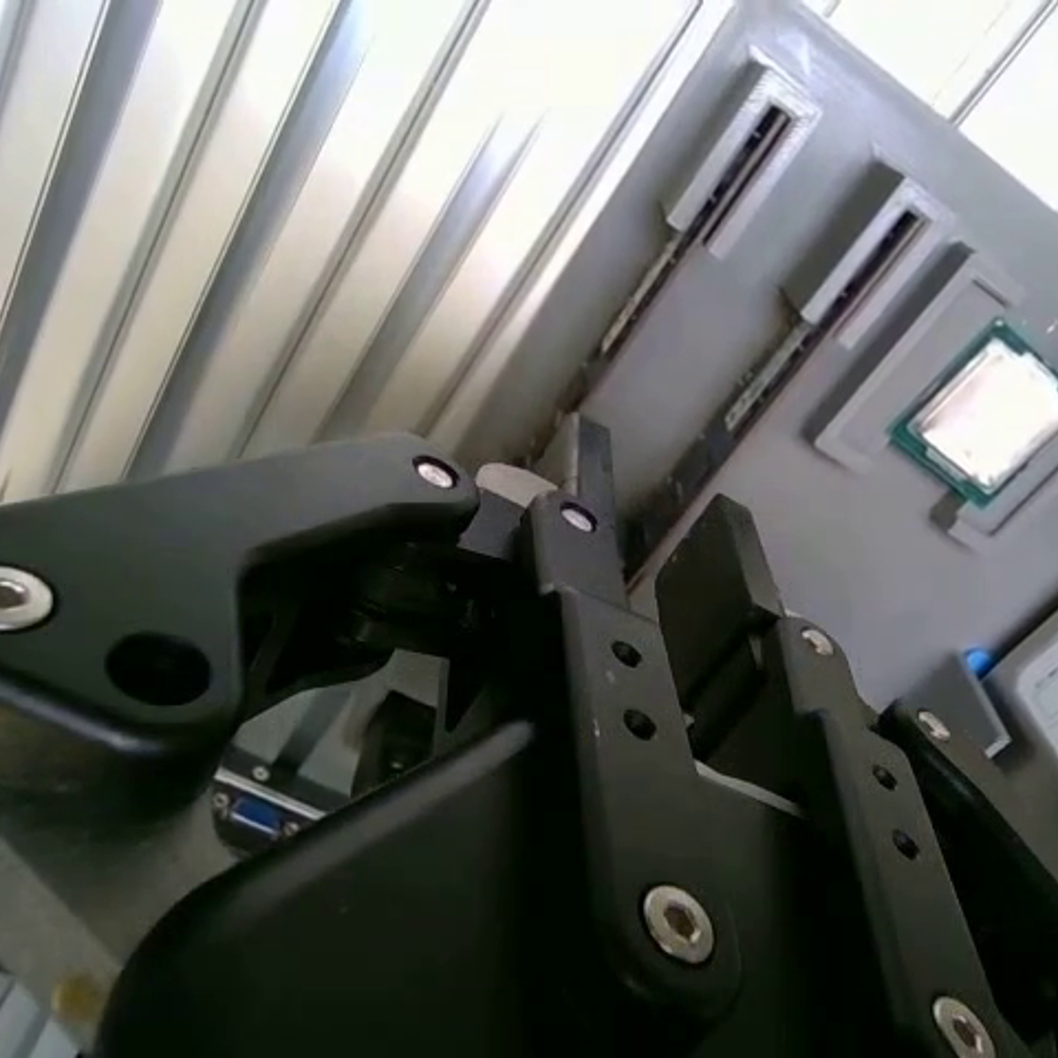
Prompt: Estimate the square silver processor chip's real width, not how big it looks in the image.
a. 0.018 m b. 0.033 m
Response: b

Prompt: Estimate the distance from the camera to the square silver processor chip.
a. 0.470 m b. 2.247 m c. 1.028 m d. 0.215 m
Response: d

